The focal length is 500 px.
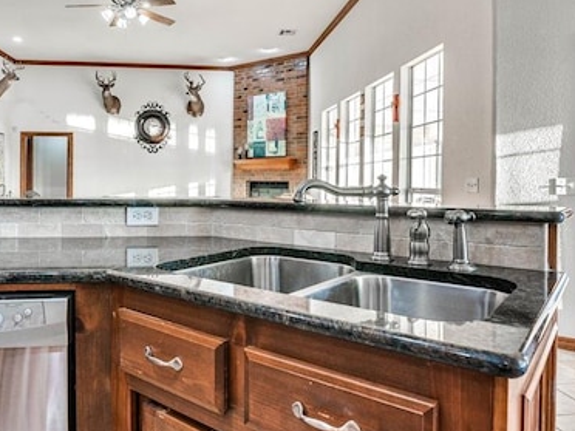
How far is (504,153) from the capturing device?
3198mm

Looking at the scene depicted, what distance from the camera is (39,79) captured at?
7637 mm

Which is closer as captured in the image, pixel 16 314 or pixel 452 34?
pixel 16 314

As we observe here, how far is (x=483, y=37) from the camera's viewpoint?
125 inches

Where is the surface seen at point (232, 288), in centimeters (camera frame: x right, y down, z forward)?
(-12, 15, 107)

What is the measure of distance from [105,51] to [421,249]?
693 cm

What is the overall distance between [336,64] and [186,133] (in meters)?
3.02

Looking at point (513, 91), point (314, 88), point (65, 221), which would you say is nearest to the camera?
point (65, 221)

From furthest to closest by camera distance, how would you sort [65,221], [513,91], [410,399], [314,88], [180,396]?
1. [314,88]
2. [513,91]
3. [65,221]
4. [180,396]
5. [410,399]

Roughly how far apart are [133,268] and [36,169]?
739 cm

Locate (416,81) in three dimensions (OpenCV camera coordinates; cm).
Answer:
(107, -113, 420)

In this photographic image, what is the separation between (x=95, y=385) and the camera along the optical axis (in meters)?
1.28

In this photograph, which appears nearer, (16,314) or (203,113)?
(16,314)

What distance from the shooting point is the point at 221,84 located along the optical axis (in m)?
8.11

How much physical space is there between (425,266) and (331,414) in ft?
2.21

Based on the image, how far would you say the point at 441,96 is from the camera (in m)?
3.78

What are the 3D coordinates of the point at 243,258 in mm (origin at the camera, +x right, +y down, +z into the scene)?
(-150, 143, 1674)

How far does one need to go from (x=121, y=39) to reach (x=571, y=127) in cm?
552

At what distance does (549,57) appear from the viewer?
10.4ft

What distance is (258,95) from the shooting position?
25.9 ft

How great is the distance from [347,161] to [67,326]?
16.6 ft

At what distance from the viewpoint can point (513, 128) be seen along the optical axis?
319 centimetres

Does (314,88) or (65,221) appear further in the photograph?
(314,88)
